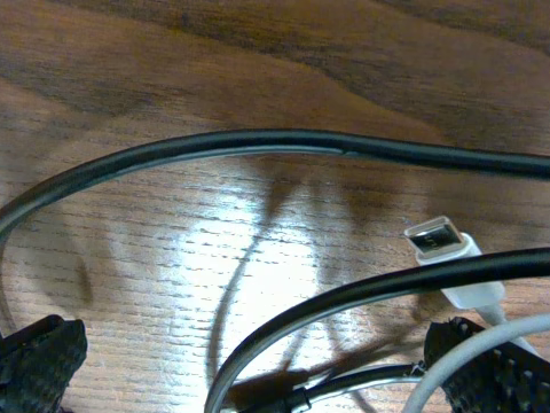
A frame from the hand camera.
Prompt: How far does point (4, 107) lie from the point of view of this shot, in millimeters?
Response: 76 millimeters

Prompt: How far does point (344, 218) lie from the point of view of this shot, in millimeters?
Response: 93 millimeters

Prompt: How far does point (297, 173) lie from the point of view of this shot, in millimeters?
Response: 87 millimeters

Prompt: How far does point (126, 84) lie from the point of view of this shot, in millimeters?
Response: 76 millimeters

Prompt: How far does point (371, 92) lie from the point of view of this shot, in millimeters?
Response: 80 millimeters

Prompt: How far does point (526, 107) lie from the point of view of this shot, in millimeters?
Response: 84 millimeters

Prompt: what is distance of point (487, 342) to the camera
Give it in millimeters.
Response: 79 millimeters

